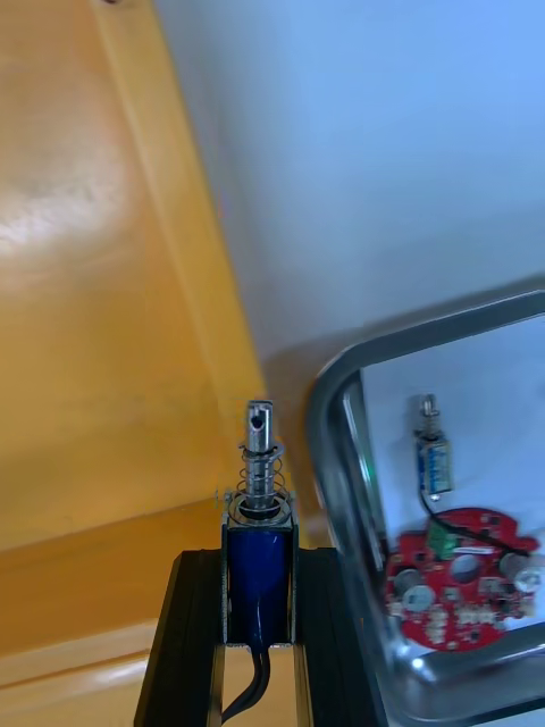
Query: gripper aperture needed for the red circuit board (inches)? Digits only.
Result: 2.8
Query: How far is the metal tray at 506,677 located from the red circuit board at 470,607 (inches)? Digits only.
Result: 2.5
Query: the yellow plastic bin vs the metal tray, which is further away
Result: metal tray
